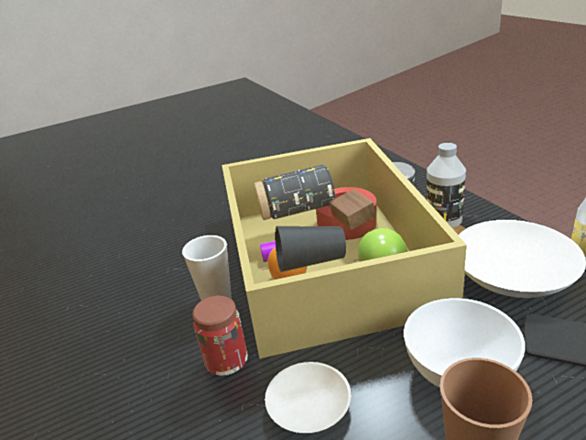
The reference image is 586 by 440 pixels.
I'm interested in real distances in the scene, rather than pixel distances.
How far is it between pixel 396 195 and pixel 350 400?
39.8cm

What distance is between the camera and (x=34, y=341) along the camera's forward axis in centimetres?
78.6

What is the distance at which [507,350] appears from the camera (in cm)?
63.3

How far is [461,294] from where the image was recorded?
0.721 metres

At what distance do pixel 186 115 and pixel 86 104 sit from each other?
52.21 inches

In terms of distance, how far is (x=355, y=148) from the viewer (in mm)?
1009

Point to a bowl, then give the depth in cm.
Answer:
(521, 258), 82.2 cm

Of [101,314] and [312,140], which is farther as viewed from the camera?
[312,140]

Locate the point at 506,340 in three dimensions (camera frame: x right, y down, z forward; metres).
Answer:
(0.270, 0.152, 0.639)

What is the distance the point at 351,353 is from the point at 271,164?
432 mm

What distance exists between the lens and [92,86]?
2.680 meters

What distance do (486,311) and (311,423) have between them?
0.269 m

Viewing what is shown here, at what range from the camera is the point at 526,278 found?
78.1cm

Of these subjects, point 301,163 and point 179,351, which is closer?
point 179,351

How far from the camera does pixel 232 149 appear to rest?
1352 millimetres

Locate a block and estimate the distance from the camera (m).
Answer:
(352, 209), 0.856 m

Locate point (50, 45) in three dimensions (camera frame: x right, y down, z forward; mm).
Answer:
(-1188, -856, 2482)

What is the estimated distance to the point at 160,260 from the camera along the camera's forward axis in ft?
3.079

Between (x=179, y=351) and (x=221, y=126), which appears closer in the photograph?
(x=179, y=351)

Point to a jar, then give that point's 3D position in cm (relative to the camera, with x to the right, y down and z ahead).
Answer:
(295, 192), at (0.4, -4.7, 87.6)
